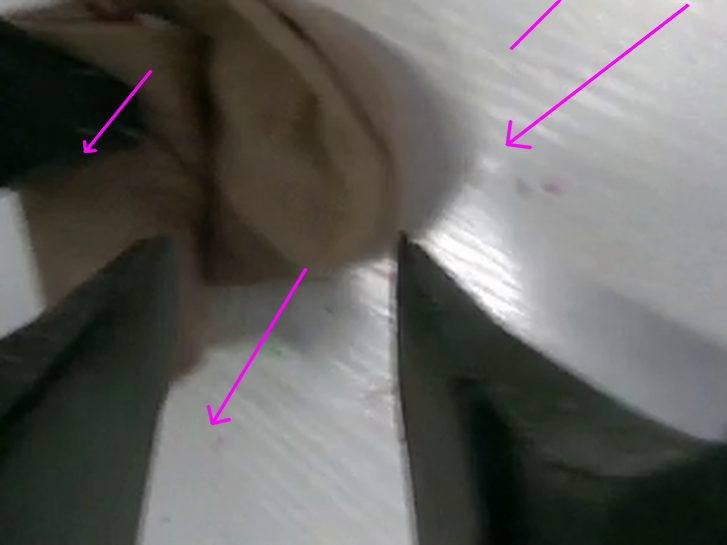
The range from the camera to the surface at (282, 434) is 23.0 cm.
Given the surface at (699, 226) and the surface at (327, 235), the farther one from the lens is the surface at (327, 235).
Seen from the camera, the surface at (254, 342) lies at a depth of 23.0 cm.
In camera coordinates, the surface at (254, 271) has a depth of 21.6 cm.
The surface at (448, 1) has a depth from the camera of 19.2 cm.
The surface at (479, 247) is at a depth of 19.8 cm.
